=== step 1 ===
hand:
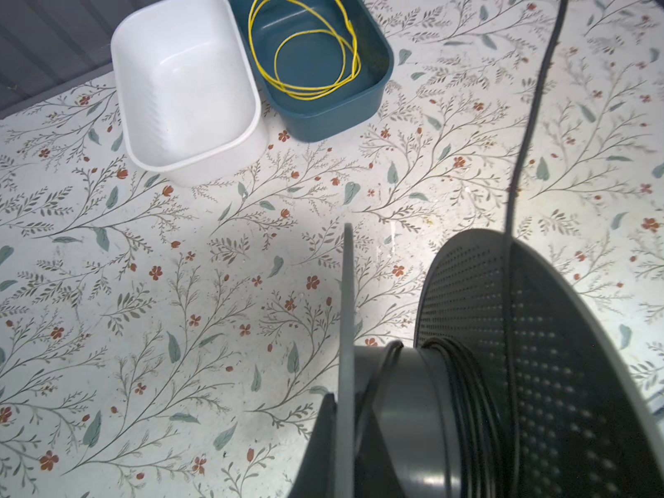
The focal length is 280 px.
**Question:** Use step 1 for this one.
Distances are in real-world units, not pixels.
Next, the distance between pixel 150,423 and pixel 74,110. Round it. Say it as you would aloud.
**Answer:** Forty-three centimetres.

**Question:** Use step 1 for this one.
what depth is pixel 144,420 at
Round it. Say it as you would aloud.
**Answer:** Thirty-two centimetres.

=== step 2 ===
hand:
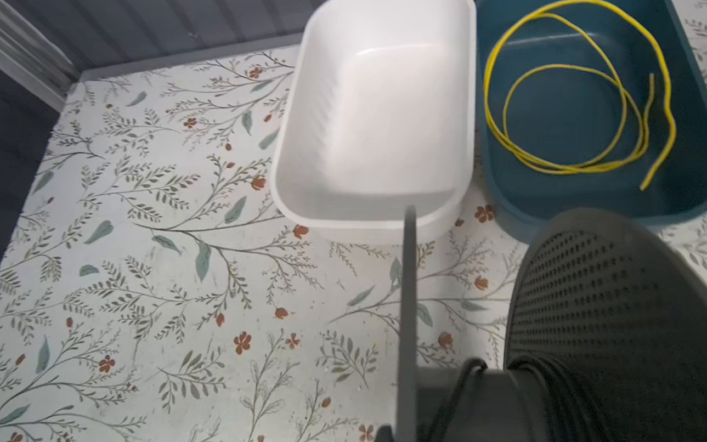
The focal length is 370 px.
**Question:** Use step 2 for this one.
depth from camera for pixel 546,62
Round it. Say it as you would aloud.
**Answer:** Thirty-six centimetres.

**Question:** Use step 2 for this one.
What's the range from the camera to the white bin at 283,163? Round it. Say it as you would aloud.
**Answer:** Thirty-three centimetres.

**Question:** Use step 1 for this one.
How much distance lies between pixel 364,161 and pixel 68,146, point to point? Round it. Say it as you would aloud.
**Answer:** Forty-three centimetres.

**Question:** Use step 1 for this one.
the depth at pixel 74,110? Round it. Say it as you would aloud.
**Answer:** Forty-four centimetres.

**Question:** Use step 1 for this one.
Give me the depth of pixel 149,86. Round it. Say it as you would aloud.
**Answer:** Forty-two centimetres.

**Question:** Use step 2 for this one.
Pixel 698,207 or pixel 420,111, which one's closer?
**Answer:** Pixel 698,207.

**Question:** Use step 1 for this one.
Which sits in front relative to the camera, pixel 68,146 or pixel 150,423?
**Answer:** Pixel 150,423.

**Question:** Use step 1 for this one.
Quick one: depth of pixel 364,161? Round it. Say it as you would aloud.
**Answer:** Thirty-eight centimetres.

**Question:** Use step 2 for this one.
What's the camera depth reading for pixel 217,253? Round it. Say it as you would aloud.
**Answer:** Thirty-eight centimetres.

